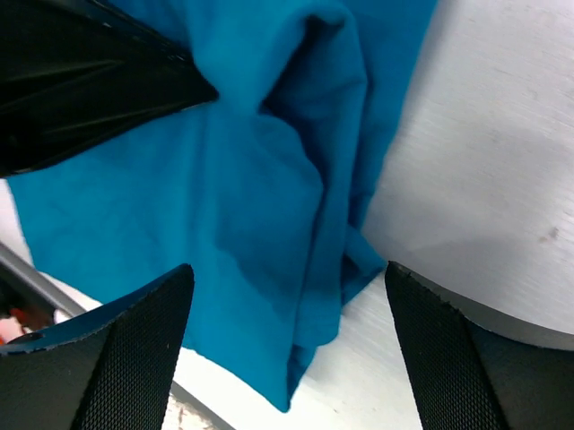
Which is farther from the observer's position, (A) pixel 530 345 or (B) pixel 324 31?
(B) pixel 324 31

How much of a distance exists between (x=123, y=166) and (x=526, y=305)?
184 mm

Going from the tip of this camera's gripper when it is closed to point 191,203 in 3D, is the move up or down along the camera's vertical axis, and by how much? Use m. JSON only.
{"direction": "up", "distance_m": 0.026}

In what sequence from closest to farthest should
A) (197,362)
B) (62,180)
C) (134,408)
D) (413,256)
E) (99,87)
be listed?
(134,408) < (99,87) < (413,256) < (62,180) < (197,362)

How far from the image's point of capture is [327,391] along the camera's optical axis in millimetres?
205

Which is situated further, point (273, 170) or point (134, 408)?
point (273, 170)

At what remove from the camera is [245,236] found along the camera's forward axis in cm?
15.2

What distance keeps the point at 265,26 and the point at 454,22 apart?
5.6cm

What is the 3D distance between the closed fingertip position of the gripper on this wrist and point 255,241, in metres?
0.018

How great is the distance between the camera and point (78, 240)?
211 mm

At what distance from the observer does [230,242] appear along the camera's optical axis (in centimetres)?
15.7

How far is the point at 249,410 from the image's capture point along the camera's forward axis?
10.32 inches

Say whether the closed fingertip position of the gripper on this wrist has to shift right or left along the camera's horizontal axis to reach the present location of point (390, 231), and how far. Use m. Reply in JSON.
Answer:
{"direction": "right", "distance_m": 0.040}

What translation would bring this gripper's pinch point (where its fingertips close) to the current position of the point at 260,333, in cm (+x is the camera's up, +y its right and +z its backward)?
(-3.8, -1.5, -2.5)

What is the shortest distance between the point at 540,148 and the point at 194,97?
11.9 cm

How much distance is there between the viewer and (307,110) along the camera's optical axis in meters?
0.125

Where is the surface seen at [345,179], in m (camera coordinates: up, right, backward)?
(0.015, 0.018, -0.125)

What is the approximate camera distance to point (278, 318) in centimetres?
16.2

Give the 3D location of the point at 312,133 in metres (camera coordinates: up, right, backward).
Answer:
(0.031, 0.007, -0.127)

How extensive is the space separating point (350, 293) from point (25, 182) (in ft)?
0.637

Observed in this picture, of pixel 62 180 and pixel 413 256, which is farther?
pixel 62 180

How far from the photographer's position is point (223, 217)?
0.154m

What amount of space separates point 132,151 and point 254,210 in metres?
0.071

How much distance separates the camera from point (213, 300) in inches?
7.22

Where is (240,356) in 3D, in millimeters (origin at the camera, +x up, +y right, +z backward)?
(-75, -29, -193)

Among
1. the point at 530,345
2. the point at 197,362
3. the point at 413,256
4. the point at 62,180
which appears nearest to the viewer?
the point at 530,345

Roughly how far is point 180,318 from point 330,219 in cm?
6.7
